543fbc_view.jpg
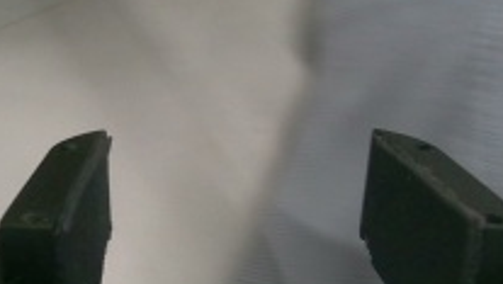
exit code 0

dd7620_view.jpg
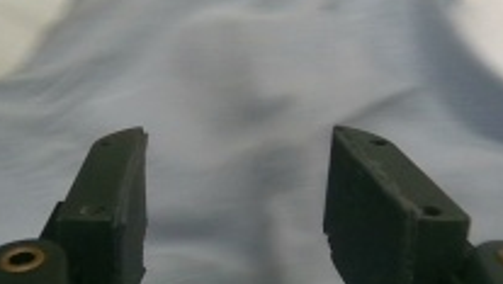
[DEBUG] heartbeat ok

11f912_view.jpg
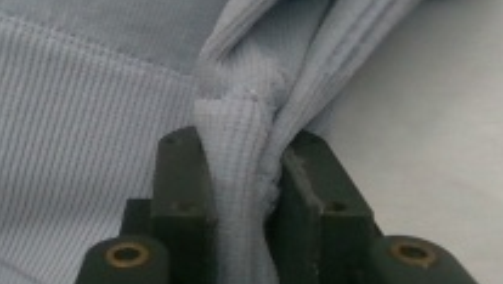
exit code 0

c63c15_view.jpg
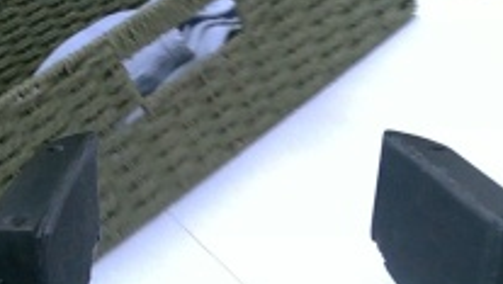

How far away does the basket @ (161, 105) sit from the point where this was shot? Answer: ~12.3 inches
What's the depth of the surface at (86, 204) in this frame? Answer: ~3.5 inches
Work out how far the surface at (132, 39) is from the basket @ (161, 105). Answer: ~1.7 inches
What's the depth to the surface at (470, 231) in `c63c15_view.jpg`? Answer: ~3.1 inches
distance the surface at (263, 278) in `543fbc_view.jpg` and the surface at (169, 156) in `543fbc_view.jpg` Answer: ~2.0 inches
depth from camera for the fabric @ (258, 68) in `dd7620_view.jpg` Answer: ~9.3 inches
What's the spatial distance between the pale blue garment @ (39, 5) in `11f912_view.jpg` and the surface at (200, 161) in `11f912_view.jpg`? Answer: ~1.7 inches
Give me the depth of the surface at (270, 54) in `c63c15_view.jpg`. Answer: ~13.8 inches
